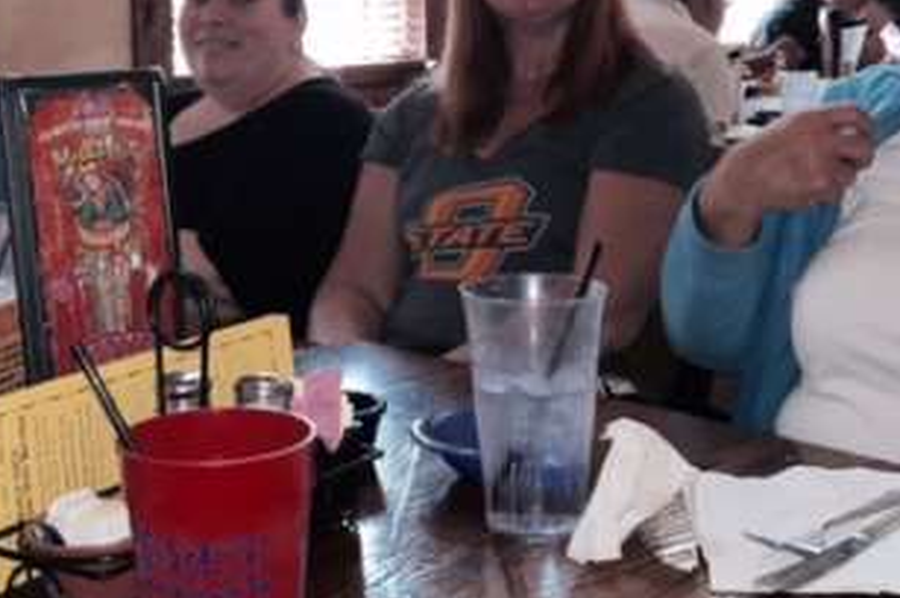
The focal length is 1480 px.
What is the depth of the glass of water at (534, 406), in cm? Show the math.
Edges: (534, 274), (534, 537)
Physical span ≈ 17.0 cm
Span in the image = 537 - 274 = 263 px
Depth = focal length · physical span / span in the image = 1480 · 17.0 / 263 = 95.7 cm
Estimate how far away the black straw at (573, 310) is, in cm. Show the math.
Edges: (600, 240), (550, 376)
Physical span ≈ 9.3 cm
Span in the image = √((600 - 550)² + (376 - 240)²) = 145 px
Depth = focal length · physical span / span in the image = 1480 · 9.3 / 145 = 94.9 cm
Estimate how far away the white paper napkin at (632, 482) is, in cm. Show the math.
Edges: (634, 419), (588, 565)
Physical span ≈ 9.8 cm
Span in the image = √((634 - 588)² + (565 - 419)²) = 153 px
Depth = focal length · physical span / span in the image = 1480 · 9.8 / 153 = 94.8 cm
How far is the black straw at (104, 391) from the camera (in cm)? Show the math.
Edges: (76, 345), (131, 447)
Physical span ≈ 6.4 cm
Span in the image = √((131 - 76)² + (447 - 345)²) = 116 px
Depth = focal length · physical span / span in the image = 1480 · 6.4 / 116 = 81.7 cm
